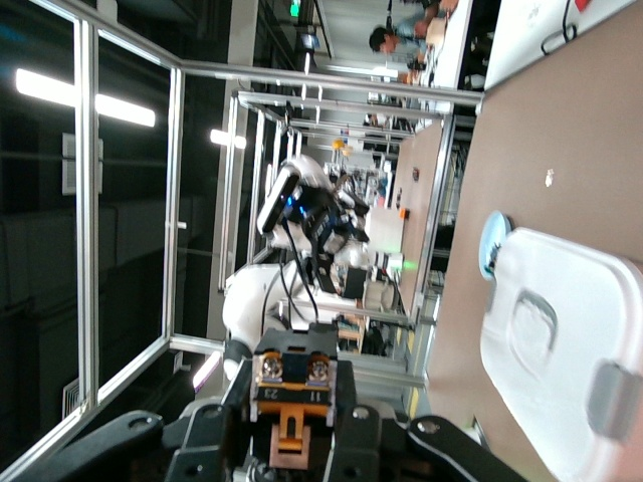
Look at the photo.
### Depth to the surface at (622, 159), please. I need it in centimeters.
Close to 59.7 cm.

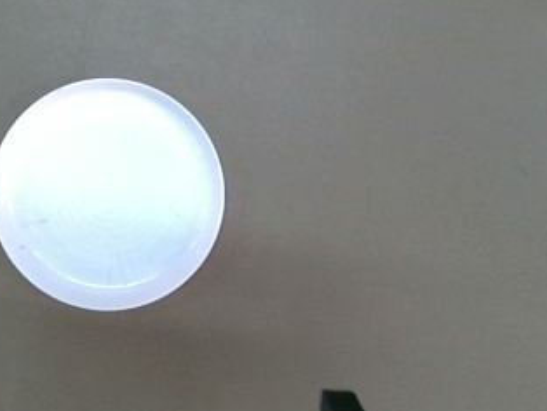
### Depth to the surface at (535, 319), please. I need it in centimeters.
Close to 61.2 cm.

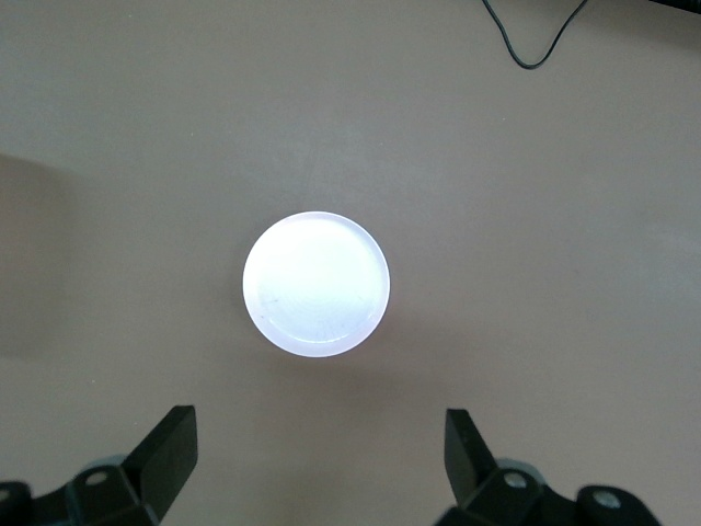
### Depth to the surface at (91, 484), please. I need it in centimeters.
Close to 10.2 cm.

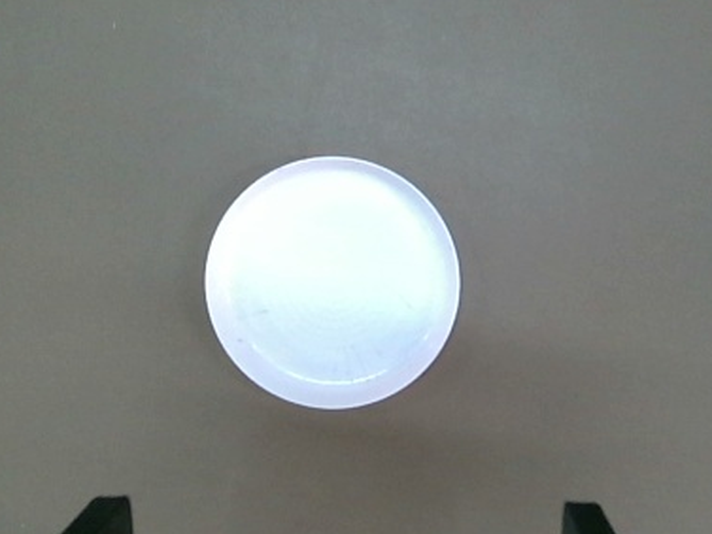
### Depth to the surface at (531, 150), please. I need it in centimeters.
Close to 53.5 cm.

